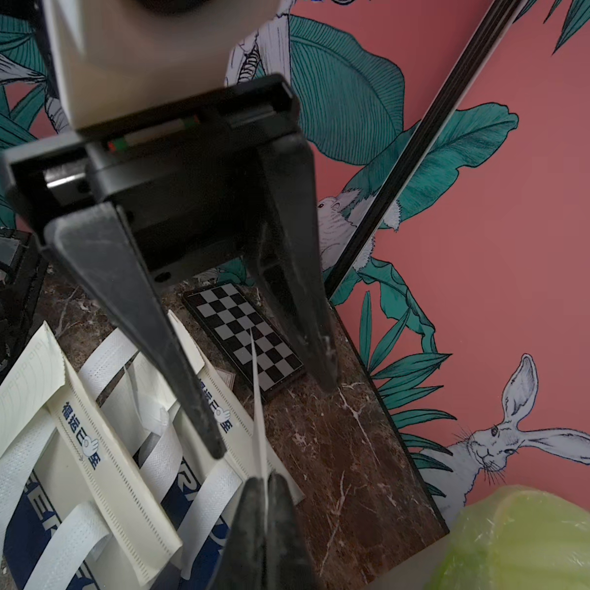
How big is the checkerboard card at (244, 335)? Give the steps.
Physical size ≈ 26.4 cm
Edge pixels: (205, 288), (284, 382)
Size in pixels = √((284 − 205)² + (382 − 288)²) = 123 px
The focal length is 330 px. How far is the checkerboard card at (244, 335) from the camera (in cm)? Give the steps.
Depth = focal length × physical size / size in pixels = 330 × 26.4 / 123 = 70.8 cm
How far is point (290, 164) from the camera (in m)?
0.11
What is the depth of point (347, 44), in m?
0.60
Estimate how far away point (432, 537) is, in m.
0.58
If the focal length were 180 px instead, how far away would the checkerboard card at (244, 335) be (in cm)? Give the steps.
Depth = focal length × physical size / size in pixels = 180 × 26.4 / 123 = 38.6 cm
